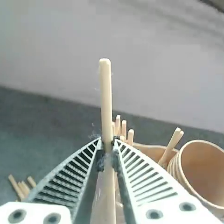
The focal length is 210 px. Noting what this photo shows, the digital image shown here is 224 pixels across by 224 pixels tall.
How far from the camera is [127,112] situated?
50.6 cm

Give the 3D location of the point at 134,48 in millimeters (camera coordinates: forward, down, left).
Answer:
(391, -118, -41)

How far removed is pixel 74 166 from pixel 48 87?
372mm

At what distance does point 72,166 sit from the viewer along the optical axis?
3.90 inches

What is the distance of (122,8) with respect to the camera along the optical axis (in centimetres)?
33.9

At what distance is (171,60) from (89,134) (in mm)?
218

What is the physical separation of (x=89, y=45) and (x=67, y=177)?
1.078ft

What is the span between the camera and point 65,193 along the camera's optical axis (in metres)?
0.09

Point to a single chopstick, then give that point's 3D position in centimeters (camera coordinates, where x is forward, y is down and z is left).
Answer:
(105, 93), at (11.1, -1.0, 0.4)

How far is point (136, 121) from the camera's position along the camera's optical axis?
498 millimetres

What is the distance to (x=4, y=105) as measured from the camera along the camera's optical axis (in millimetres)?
408

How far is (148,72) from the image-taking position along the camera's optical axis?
42.9 centimetres

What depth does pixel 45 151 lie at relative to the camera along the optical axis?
0.37 meters

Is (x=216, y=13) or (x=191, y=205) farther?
(x=216, y=13)

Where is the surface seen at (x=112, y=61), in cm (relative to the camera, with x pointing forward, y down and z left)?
(41.0, -9.7, -0.1)

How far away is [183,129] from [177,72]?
169 mm

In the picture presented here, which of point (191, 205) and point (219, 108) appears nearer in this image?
point (191, 205)

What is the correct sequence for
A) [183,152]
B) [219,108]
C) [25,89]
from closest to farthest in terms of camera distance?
1. [183,152]
2. [25,89]
3. [219,108]
